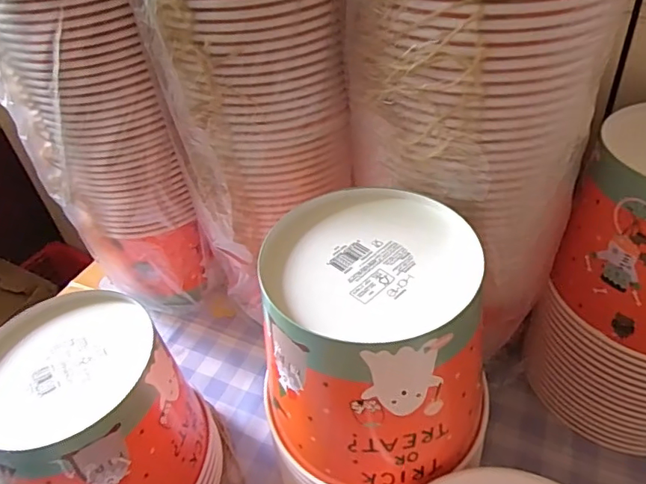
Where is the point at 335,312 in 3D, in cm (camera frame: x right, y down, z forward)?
(0.6, 3.8, 28.0)

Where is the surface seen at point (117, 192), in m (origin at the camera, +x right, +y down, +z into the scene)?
(-0.205, -0.051, 0.494)

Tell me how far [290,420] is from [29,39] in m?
0.366

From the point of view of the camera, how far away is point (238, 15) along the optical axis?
1.059ft

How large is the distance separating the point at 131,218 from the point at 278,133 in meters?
0.218

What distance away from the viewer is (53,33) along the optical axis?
38.4 cm

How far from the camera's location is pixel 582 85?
1.013 feet

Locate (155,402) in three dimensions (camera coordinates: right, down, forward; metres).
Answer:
(-0.118, 0.111, 0.361)

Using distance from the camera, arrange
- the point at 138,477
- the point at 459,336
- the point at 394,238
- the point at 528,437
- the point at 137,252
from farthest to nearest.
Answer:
the point at 137,252
the point at 528,437
the point at 138,477
the point at 394,238
the point at 459,336

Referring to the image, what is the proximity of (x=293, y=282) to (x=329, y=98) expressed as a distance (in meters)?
0.150

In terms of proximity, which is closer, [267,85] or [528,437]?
[267,85]

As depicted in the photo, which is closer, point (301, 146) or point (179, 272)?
point (301, 146)

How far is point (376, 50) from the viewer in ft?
0.994

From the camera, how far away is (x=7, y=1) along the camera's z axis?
372 millimetres

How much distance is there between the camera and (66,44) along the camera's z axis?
389mm

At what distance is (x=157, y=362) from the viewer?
0.366 metres

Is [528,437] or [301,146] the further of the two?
[528,437]

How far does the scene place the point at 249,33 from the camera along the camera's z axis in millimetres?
328

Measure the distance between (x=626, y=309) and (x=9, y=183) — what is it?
1162mm

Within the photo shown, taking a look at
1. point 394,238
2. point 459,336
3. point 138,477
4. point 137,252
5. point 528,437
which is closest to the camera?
point 459,336

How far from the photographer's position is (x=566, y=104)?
0.314 m

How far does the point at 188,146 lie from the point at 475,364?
278 mm

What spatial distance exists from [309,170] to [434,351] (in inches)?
7.41
